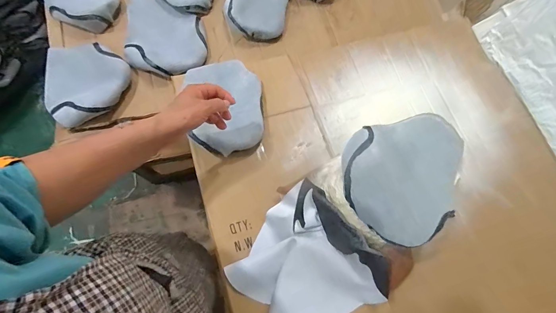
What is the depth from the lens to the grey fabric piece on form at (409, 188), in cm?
51.6
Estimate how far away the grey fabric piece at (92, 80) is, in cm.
71.9
